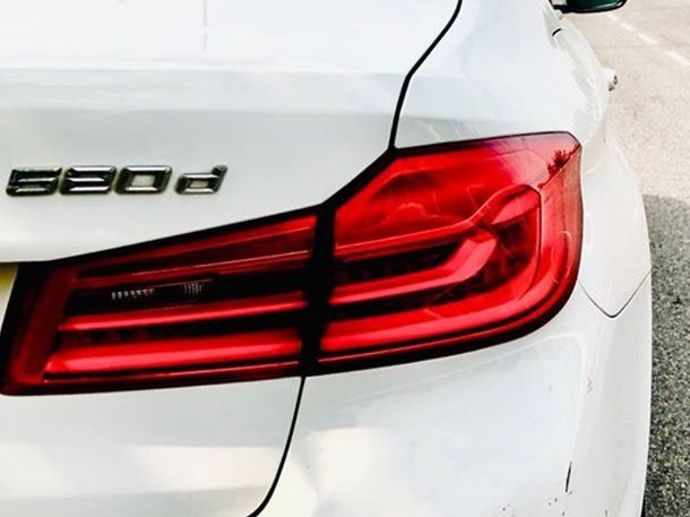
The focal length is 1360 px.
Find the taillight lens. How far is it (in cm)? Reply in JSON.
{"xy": [456, 249], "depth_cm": 104.2}
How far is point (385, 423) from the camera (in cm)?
100.6
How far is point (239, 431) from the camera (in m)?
0.995
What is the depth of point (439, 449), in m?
1.010
